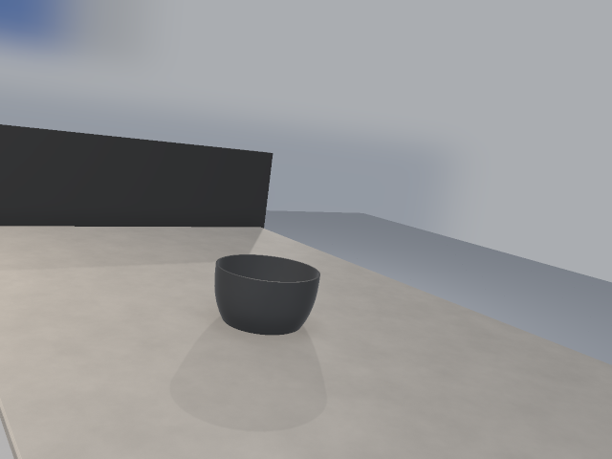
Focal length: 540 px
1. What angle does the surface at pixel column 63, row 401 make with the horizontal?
0 deg.
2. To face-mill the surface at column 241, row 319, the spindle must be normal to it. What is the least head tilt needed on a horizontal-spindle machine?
21 deg.
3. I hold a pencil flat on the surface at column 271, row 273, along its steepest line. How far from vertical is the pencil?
5 deg.
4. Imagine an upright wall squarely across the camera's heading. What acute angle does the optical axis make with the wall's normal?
10 deg.
